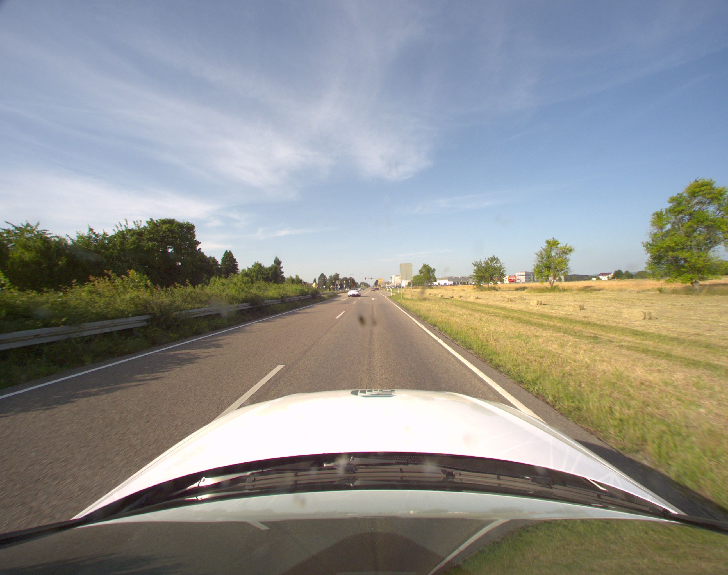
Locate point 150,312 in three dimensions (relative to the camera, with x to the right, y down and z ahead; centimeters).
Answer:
(-637, 76, 796)

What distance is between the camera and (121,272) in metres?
26.4

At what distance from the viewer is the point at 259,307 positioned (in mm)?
15364

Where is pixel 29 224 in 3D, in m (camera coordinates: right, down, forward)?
(-29.36, -5.26, 23.56)

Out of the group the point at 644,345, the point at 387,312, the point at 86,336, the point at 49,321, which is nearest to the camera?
the point at 49,321

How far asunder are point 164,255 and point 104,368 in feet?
109

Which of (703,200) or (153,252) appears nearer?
(703,200)

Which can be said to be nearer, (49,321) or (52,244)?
(49,321)

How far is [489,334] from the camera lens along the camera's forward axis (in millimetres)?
8279

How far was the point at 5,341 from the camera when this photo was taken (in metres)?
4.94

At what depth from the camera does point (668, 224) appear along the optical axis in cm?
2174

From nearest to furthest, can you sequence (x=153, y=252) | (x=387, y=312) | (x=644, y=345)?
(x=644, y=345) → (x=387, y=312) → (x=153, y=252)

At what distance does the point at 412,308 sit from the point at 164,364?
13.7 metres

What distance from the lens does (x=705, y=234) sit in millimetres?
20122

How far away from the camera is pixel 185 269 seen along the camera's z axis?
112ft

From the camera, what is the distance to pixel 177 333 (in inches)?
343

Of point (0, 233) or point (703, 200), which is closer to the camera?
point (703, 200)

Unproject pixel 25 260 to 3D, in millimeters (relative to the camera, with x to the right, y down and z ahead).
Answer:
(-26176, -1882, 20758)

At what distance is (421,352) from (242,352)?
426cm

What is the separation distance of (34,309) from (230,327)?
539 centimetres

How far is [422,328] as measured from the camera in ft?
32.2

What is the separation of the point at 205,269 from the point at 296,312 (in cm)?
2754

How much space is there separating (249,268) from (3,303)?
71.3m
